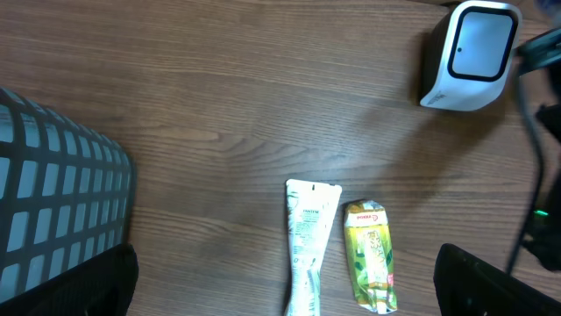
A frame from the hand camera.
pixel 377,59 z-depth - 43.1 cm
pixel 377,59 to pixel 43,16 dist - 51.8 cm
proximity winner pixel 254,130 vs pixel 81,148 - pixel 81,148
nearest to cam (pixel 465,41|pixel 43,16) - pixel 465,41
